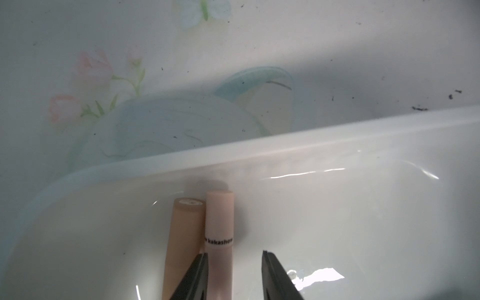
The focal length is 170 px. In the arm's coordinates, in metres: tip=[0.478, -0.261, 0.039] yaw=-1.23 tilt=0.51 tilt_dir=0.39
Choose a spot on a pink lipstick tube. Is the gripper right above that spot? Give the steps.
Pink lipstick tube: at (219, 223)
Where the gripper would land: (235, 247)
Error right in the image: about -0.010 m
Error up in the image: about 0.015 m
Image right, in the arm's axes = (cos(yaw), sin(yaw)) = (cos(-1.23), sin(-1.23)) = (0.334, -0.942)
Image up, in the arm's axes = (-sin(yaw), cos(yaw)) = (0.942, 0.334)
Move = error right * image right + error up * image up = -0.010 * (0.334, -0.942) + 0.015 * (0.942, 0.334) = (0.011, 0.014) m
New position = tip + move = (0.478, -0.261) + (0.011, 0.014) = (0.489, -0.247) m
Length of the move = sqrt(0.011^2 + 0.014^2) = 0.018 m
Lined up (within 0.02 m)? 0.018 < 0.02, so yes
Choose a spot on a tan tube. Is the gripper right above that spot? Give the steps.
Tan tube: at (185, 234)
Where the gripper would land: (235, 247)
Error right in the image: about -0.030 m
Error up in the image: about 0.008 m
Image right, in the arm's axes = (cos(yaw), sin(yaw)) = (cos(-1.23), sin(-1.23)) = (0.334, -0.942)
Image up, in the arm's axes = (-sin(yaw), cos(yaw)) = (0.942, 0.334)
Move = error right * image right + error up * image up = -0.030 * (0.334, -0.942) + 0.008 * (0.942, 0.334) = (-0.002, 0.031) m
New position = tip + move = (0.478, -0.261) + (-0.002, 0.031) = (0.476, -0.230) m
Length of the move = sqrt((-0.002)^2 + 0.031^2) = 0.031 m
Lined up (within 0.02 m)? 0.031 >= 0.02, so no
